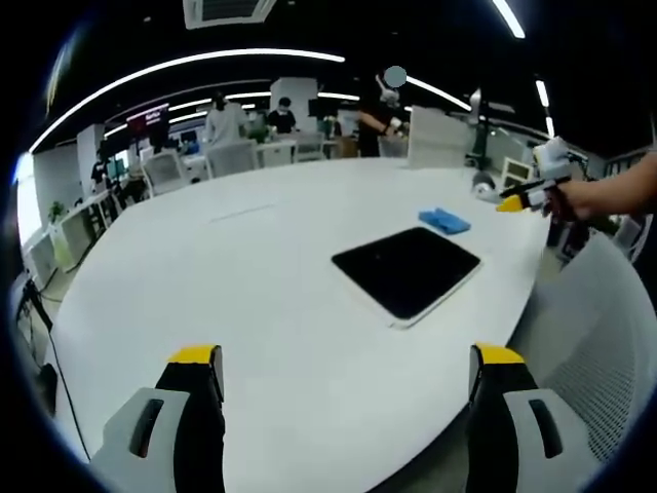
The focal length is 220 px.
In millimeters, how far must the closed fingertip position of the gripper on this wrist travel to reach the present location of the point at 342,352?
94

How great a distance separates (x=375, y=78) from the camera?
1.37 m

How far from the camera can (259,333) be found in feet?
0.71

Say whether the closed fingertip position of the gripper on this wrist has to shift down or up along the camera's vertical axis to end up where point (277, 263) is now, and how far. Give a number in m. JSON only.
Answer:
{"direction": "up", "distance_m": 0.030}

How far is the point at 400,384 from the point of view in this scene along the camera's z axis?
16.9 cm

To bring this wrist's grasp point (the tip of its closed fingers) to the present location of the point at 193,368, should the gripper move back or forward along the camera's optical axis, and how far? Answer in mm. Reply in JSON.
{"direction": "back", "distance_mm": 53}

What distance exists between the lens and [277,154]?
2738mm

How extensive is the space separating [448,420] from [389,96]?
6.390 feet

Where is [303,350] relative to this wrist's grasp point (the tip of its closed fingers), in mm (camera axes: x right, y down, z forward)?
(-34, 51, 79)

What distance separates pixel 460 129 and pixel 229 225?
1.57 m

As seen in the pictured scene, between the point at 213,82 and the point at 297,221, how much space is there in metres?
6.47

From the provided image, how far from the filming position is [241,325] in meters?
0.23

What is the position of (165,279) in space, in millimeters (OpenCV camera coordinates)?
(-292, 50, 279)

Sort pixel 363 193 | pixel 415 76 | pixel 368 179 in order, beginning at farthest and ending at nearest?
1. pixel 415 76
2. pixel 368 179
3. pixel 363 193

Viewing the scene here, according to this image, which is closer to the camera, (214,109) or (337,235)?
(337,235)

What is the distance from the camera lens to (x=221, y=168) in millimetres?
1522

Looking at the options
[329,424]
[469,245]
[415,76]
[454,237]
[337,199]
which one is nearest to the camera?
[329,424]

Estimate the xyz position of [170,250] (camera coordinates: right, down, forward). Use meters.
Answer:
(-0.354, -0.001, 0.358)

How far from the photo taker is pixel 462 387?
15.6cm

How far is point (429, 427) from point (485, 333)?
0.14 meters

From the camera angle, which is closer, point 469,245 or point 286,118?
point 469,245

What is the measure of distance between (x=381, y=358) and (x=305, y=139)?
358.8 centimetres

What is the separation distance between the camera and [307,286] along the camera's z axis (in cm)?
29.0

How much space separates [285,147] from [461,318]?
307.8cm

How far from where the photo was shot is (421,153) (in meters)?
1.12

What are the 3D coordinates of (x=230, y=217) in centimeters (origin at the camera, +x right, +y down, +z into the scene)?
(-27.2, -8.3, 49.5)

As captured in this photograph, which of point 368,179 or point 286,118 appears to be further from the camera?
point 286,118
